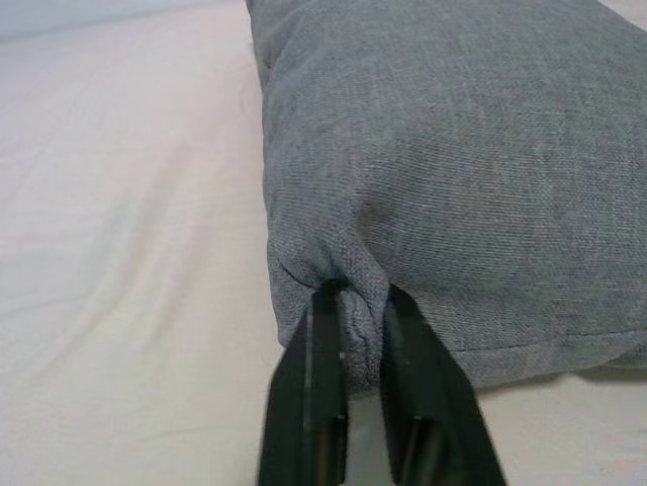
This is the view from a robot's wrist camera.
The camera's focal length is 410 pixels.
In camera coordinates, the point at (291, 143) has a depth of 12.8 centimeters.
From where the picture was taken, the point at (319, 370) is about 7.2 centimeters away.
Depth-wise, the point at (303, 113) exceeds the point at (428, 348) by 5.3 centimeters.
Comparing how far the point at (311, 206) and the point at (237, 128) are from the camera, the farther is the point at (237, 128).
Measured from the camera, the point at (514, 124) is 11.4 centimeters away.
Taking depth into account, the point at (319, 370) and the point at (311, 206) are 4.6 centimeters apart.
